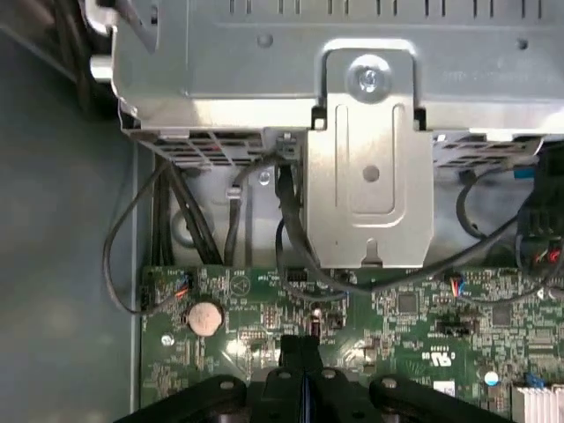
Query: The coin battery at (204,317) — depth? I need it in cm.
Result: 20.6cm
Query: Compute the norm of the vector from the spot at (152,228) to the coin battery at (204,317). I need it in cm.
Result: 6.7cm
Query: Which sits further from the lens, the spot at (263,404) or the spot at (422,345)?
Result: the spot at (422,345)
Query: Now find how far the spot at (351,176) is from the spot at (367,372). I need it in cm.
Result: 13.7cm
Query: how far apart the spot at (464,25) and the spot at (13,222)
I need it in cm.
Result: 17.5cm
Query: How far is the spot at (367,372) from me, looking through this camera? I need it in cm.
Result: 21.1cm
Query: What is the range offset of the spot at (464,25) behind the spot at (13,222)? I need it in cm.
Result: 2.6cm
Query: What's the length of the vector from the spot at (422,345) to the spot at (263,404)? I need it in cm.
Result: 15.5cm
